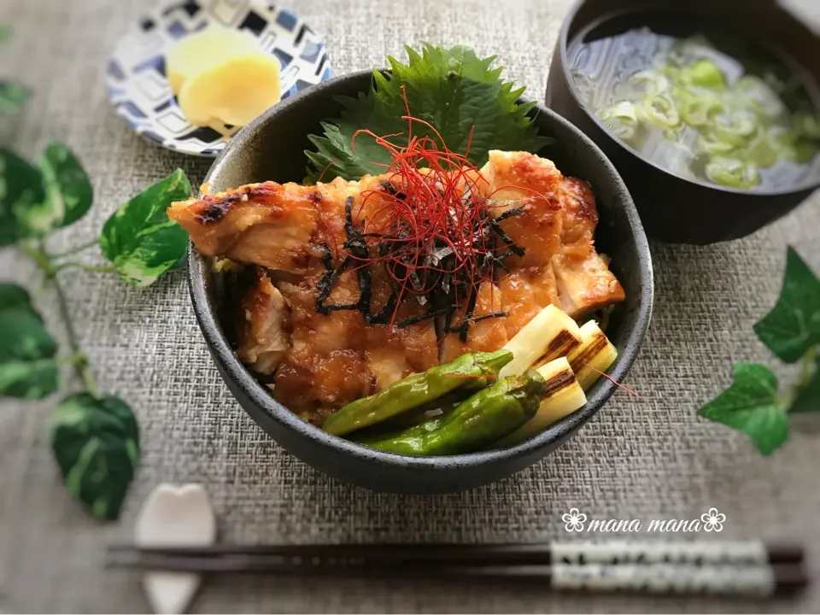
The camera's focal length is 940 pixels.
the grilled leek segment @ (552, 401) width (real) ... 0.6 in
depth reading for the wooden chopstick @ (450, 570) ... 12.0 in
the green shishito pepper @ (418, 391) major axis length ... 2.5 in
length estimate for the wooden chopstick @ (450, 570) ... 8.7 in
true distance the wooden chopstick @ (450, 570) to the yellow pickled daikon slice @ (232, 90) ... 8.7 in
